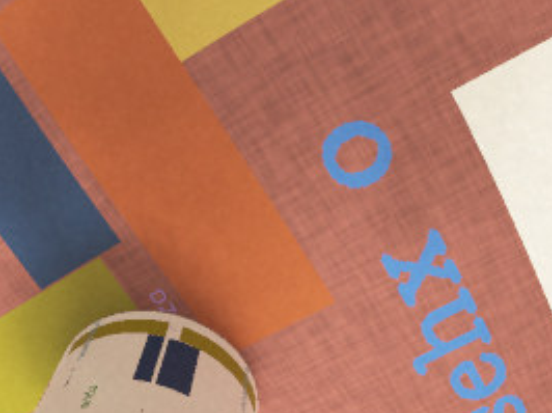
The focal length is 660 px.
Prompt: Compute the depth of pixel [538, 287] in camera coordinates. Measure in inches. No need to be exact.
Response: That's 8in.

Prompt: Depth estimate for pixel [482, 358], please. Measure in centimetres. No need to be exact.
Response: Around 23cm.

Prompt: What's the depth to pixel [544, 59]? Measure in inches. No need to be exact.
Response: Approximately 7in.

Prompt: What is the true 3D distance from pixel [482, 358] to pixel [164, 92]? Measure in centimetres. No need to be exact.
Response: Approximately 14cm.

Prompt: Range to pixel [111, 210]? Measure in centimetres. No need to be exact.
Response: It's 21cm away.

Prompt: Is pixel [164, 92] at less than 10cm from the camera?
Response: Nope.

